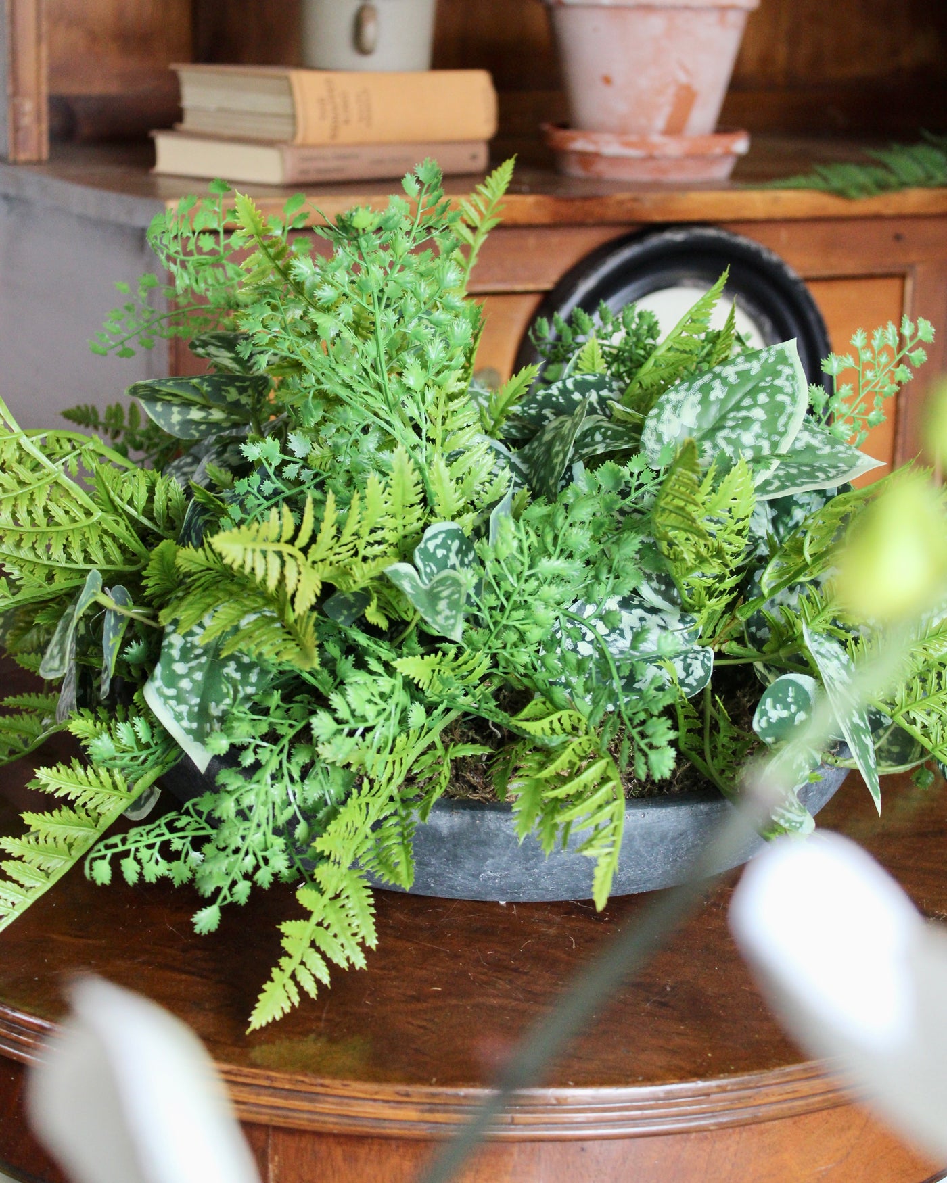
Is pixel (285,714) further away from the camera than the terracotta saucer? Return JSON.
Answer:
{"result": false}
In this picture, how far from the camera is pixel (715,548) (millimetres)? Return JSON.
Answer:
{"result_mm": 685}
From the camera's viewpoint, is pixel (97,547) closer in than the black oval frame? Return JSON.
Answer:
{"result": true}
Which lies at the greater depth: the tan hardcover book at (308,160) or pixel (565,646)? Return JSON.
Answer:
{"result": "tan hardcover book at (308,160)"}
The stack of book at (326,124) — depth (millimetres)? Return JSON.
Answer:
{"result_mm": 1166}
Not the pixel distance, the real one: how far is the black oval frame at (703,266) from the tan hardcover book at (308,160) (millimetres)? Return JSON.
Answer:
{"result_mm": 275}
